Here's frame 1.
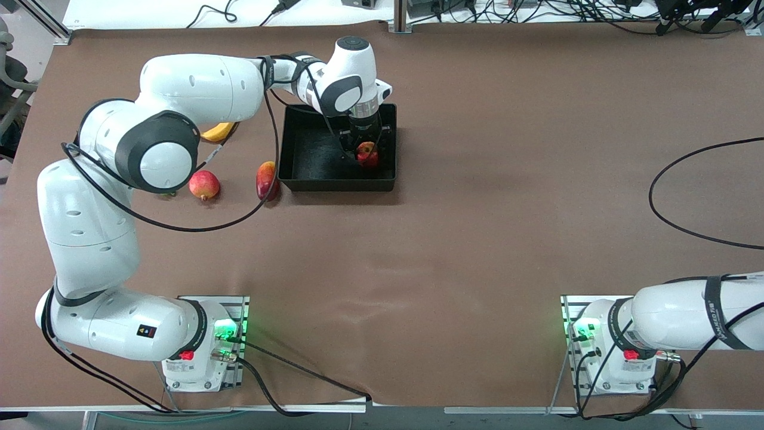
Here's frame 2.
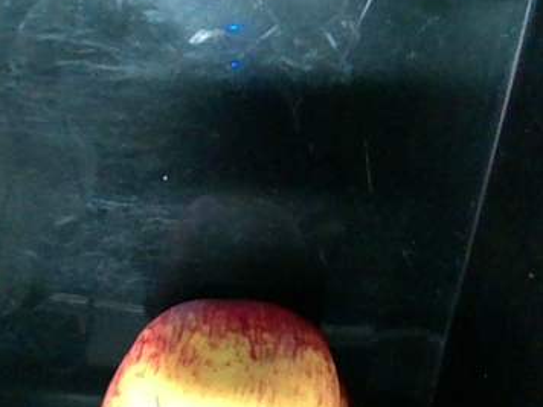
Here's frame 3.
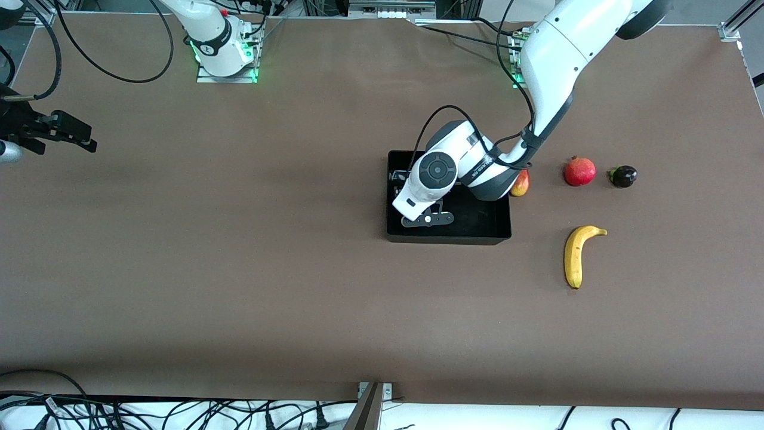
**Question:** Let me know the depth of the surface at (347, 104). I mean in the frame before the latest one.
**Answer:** It's 16.5 cm away.

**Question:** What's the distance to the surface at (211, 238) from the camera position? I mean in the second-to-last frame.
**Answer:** Around 17.8 cm.

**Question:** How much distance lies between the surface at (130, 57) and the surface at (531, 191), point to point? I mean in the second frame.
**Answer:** My estimate is 11.0 cm.

